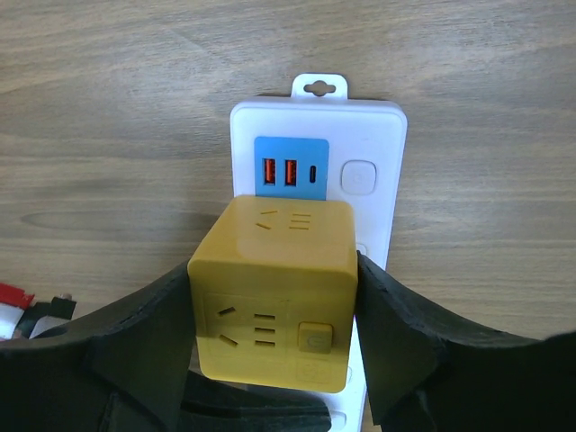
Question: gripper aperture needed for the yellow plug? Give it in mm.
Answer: 55

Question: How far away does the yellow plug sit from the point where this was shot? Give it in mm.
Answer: 116

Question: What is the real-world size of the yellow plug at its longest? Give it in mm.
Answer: 78

